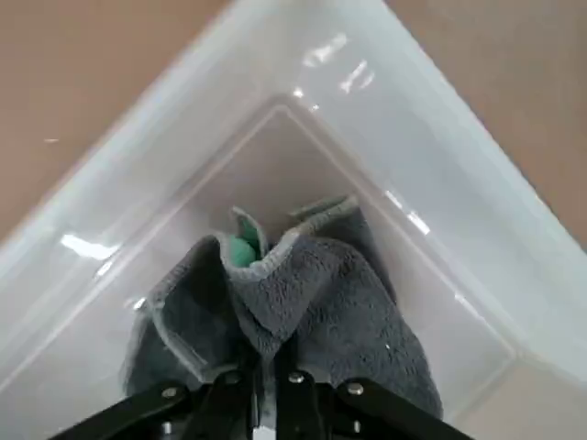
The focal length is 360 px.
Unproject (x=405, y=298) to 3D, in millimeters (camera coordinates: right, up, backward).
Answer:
(66, -46, -209)

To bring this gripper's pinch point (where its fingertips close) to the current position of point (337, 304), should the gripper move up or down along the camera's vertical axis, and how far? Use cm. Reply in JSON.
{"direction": "up", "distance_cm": 1.9}

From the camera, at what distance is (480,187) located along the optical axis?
21.0 centimetres

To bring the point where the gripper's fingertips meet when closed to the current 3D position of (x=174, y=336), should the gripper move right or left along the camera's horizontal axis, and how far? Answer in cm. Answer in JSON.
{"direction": "left", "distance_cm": 4.2}

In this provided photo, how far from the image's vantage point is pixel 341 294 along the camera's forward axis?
0.15 m

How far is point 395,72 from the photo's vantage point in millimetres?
191

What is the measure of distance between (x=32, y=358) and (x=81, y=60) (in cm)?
15.6

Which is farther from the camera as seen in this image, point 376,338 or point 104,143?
point 104,143

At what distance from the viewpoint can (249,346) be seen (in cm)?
13.3

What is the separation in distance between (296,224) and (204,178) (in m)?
0.06

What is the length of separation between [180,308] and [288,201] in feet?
0.26

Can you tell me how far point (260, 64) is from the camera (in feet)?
0.59

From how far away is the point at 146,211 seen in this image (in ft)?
0.60

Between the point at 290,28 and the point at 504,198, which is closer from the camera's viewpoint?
the point at 290,28

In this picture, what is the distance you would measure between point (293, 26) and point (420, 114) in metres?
0.08

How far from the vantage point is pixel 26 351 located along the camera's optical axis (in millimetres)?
186

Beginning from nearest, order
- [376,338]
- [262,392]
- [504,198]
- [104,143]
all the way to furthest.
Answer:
[262,392]
[376,338]
[104,143]
[504,198]

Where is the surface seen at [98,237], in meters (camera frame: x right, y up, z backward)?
(-0.102, -0.009, -0.183)

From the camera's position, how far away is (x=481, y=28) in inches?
7.65

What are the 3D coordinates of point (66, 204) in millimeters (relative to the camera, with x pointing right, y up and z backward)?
(-116, 8, -178)

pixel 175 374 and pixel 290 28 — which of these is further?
pixel 290 28

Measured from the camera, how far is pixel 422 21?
0.620ft

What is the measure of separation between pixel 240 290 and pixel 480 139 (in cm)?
16.3

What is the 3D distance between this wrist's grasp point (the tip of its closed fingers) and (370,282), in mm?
50

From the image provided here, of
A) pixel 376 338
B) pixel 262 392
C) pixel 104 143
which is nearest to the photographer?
pixel 262 392

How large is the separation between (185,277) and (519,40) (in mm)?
220

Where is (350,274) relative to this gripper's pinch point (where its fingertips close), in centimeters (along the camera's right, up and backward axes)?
(3.4, 3.1, -0.4)
